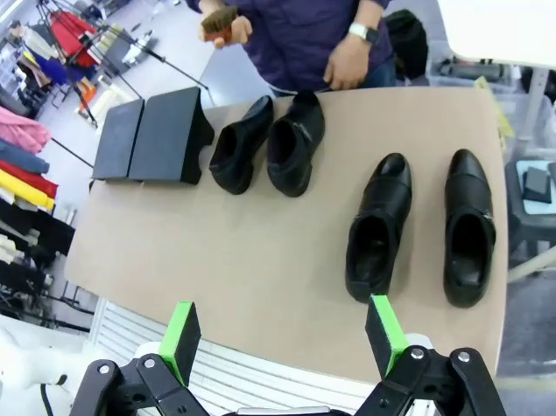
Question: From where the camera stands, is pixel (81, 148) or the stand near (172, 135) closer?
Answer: The stand near (172, 135).

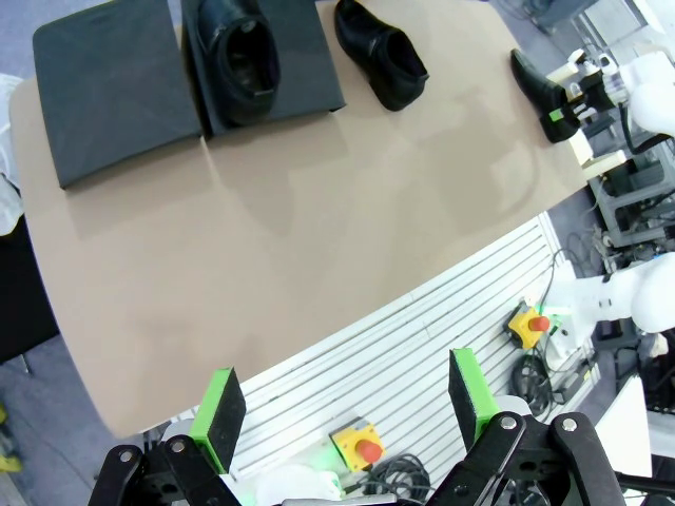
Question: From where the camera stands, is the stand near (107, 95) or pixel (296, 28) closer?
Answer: The stand near (107, 95).

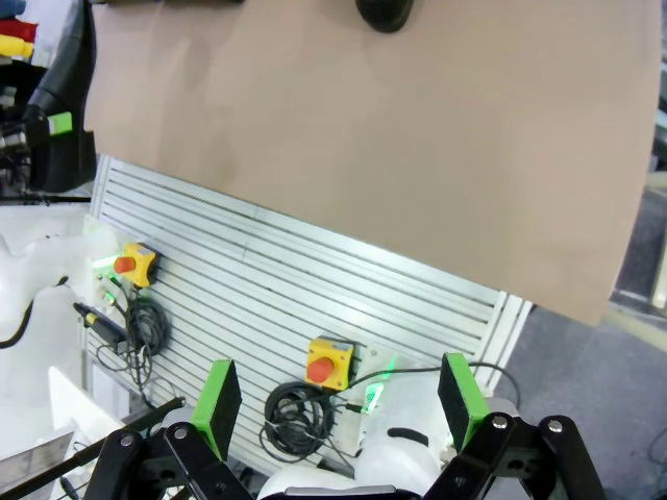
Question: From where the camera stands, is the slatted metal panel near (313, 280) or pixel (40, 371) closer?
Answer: The slatted metal panel near (313, 280).

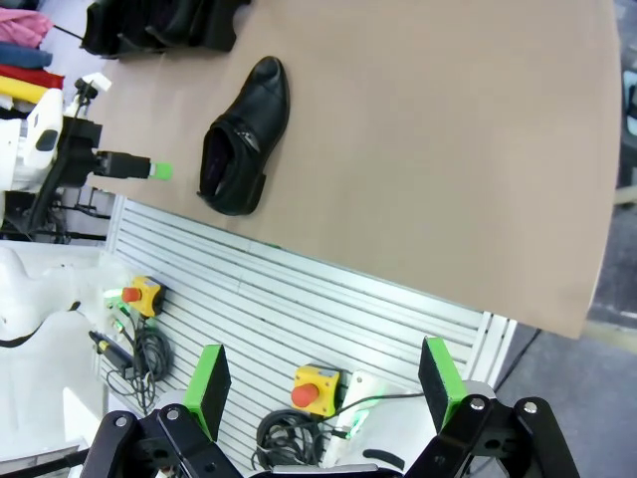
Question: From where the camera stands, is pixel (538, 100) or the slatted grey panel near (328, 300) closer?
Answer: Pixel (538, 100).

